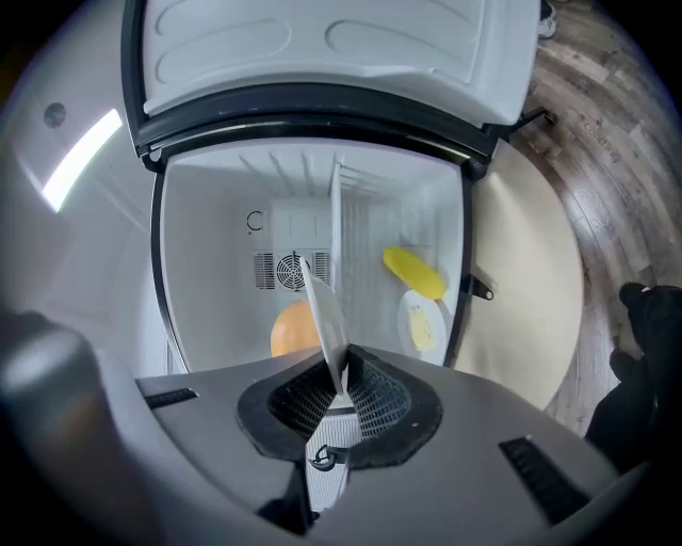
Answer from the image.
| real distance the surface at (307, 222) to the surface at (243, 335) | 29.9cm |
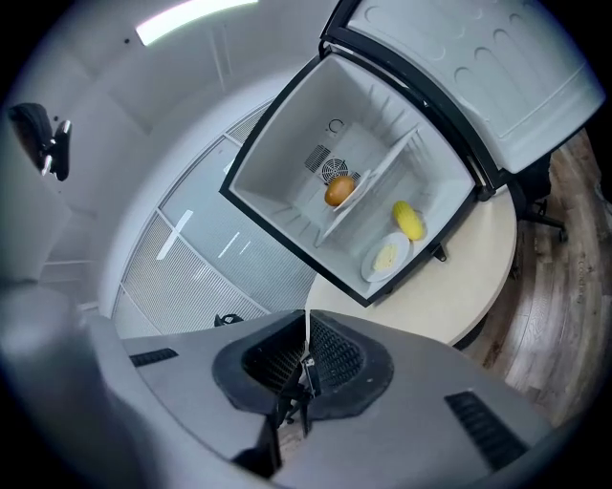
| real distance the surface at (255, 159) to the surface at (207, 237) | 125.3cm |
